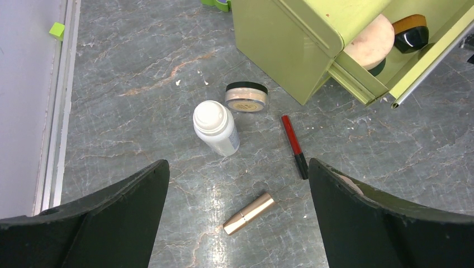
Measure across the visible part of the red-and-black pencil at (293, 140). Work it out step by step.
Real size ≈ 9.9 cm
Endpoints: (285, 115), (306, 179)
Size in pixels = √((306 - 285)² + (179 - 115)²) = 67 px
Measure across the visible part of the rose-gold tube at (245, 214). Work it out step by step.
Real size ≈ 7.9 cm
Endpoints: (225, 231), (270, 196)
Size in pixels = √((270 - 225)² + (231 - 196)²) = 57 px
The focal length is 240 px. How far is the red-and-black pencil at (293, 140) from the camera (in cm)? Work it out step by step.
Distance = focal length · real size / size in pixels = 240 · 9.9 / 67 = 35.5 cm
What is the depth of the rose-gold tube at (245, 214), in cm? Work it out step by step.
Distance = focal length · real size / size in pixels = 240 · 7.9 / 57 = 33.3 cm
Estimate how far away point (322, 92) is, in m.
0.385
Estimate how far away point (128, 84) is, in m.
0.404
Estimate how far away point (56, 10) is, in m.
0.483
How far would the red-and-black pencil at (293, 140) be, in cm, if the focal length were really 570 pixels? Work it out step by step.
Distance = focal length · real size / size in pixels = 570 · 9.9 / 67 = 84.2 cm
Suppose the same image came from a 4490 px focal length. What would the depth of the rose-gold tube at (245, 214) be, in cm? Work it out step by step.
Distance = focal length · real size / size in pixels = 4490 · 7.9 / 57 = 622.3 cm
